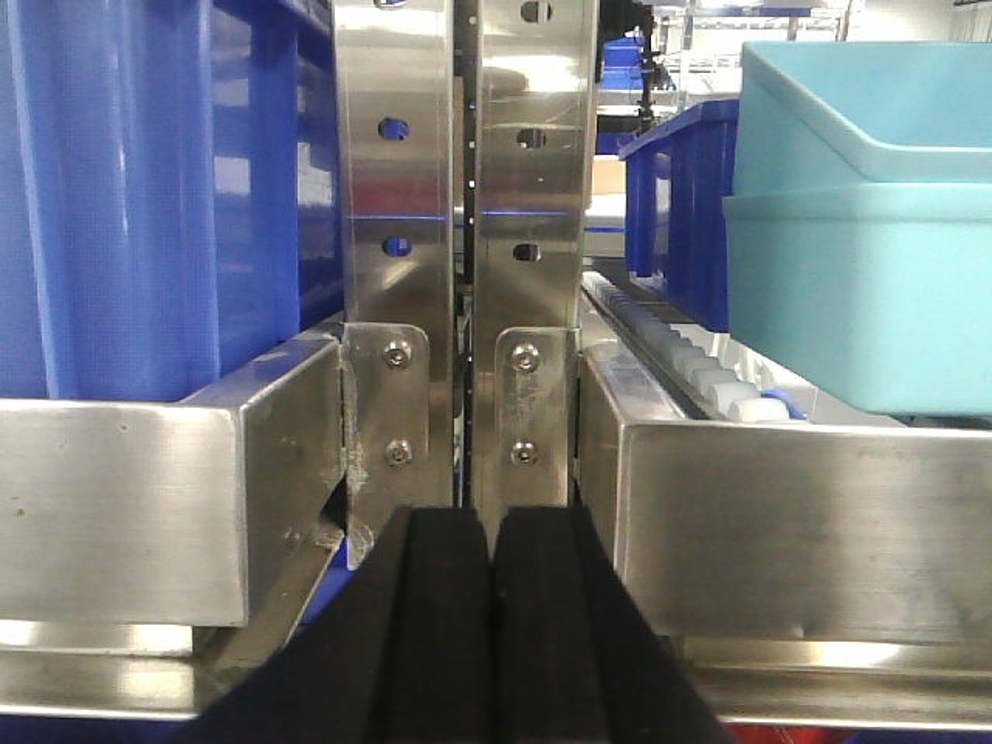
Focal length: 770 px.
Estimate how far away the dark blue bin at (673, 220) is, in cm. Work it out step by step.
True size ≈ 15.6 cm
Edge pixels: (670, 299), (679, 115)
Size in pixels = sqrt((679 - 670)^2 + (299 - 115)^2) = 184 px
Depth = focal length * true size / size in pixels = 770 * 15.6 / 184 = 65.3 cm
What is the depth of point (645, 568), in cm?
23.0
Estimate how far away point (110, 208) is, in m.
0.236
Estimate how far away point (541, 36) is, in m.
0.310
